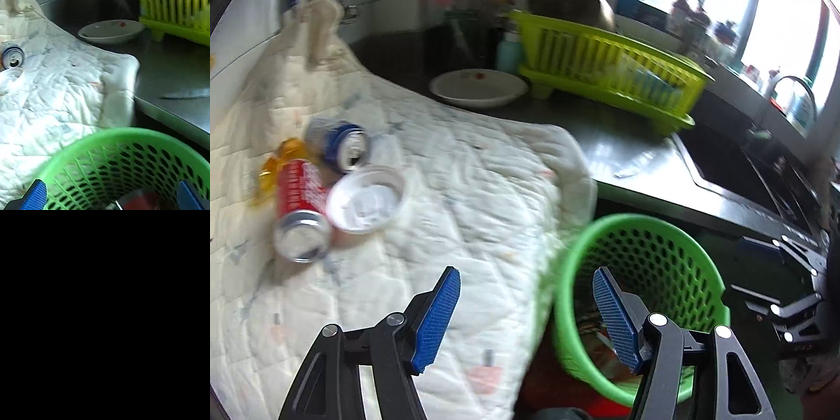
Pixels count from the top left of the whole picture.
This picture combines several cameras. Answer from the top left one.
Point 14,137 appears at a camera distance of 0.26 meters.
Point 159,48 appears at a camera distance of 0.44 meters.
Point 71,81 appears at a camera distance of 0.35 meters.
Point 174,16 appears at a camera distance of 0.39 meters.
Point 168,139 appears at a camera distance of 0.26 meters.
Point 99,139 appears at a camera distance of 0.29 meters.
